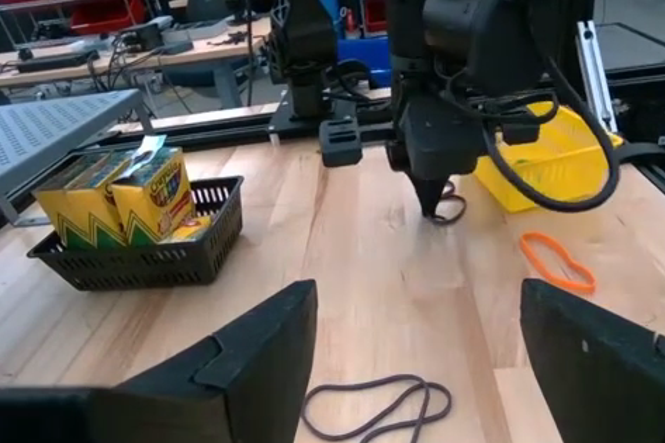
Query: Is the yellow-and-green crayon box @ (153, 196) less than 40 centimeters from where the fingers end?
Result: Yep
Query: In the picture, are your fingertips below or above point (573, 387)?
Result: Above
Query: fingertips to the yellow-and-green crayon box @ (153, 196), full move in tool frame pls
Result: 19.1 centimeters left / 4.7 centimeters down / 24.9 centimeters forward
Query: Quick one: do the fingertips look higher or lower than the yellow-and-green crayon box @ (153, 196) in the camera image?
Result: Lower
